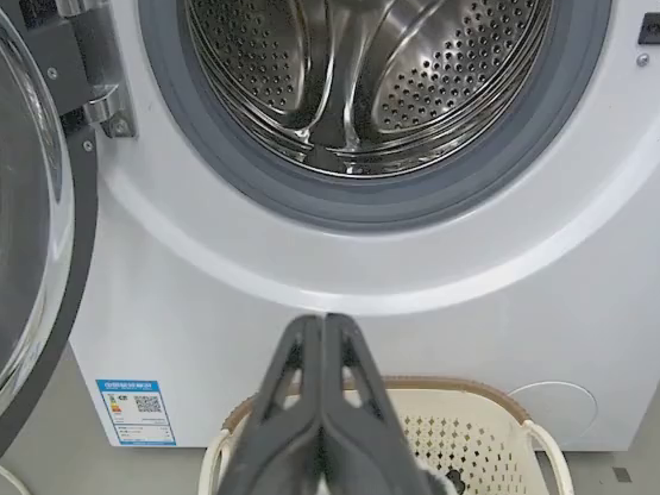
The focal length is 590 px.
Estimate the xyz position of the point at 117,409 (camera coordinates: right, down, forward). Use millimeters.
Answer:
(-237, 182, 637)

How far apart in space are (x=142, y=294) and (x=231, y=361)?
0.367 ft

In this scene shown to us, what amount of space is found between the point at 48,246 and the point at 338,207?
255mm

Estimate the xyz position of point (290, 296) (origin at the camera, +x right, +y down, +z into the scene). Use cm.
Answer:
(-3.7, 4.8, 55.1)

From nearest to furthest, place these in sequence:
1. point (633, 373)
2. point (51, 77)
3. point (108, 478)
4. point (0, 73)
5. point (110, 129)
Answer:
point (0, 73), point (51, 77), point (110, 129), point (633, 373), point (108, 478)

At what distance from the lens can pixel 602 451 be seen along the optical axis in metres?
0.682

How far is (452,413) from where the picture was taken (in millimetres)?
585

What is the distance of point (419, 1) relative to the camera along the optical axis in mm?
750

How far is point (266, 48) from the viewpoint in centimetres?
78.3

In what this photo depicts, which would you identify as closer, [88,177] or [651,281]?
[88,177]

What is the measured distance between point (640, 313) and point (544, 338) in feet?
0.293

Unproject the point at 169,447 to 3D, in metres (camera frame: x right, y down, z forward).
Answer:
(-0.190, 0.238, 0.671)

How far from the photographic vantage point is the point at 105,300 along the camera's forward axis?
1.824 feet

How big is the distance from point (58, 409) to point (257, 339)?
37.8cm

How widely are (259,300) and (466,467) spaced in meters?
0.280

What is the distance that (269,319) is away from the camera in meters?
0.556

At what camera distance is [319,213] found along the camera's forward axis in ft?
1.705

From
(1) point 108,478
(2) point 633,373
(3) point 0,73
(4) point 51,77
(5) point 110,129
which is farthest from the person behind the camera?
(1) point 108,478

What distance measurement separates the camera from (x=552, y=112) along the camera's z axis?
459 millimetres

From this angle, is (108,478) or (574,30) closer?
(574,30)

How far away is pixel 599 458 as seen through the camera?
672mm

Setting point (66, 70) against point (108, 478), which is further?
point (108, 478)

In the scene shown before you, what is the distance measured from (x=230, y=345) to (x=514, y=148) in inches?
12.71
